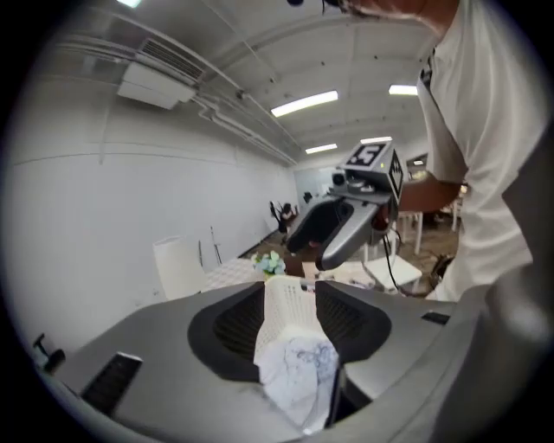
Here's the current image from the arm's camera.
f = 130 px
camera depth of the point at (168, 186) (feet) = 4.5
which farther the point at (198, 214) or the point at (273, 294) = point at (198, 214)
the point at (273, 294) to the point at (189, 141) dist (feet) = 7.9
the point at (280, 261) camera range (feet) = 2.0
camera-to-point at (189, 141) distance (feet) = 5.3
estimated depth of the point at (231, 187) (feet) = 8.0
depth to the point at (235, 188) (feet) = 8.3
